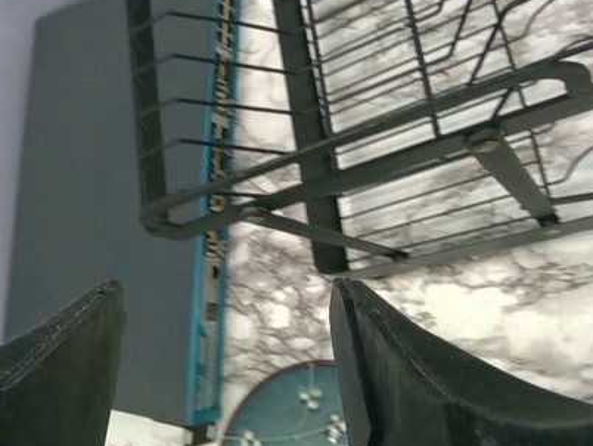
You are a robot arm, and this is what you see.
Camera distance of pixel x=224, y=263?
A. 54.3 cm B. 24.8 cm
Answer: A
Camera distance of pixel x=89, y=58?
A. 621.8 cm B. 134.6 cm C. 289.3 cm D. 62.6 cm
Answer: D
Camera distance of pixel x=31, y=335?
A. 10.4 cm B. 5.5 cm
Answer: A
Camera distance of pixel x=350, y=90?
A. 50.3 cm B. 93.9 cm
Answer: A
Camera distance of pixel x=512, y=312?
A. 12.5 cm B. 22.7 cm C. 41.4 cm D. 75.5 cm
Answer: C
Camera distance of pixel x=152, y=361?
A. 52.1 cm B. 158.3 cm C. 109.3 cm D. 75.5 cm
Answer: A
